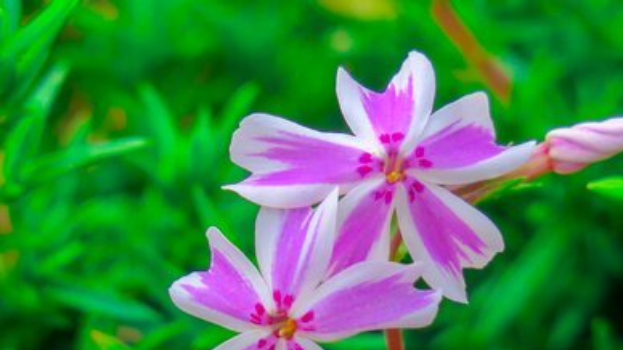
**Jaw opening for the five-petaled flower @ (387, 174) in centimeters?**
1.8 cm

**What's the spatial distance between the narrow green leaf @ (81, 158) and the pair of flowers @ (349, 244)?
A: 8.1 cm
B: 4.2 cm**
B

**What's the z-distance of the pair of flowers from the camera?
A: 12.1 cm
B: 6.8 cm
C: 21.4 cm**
A

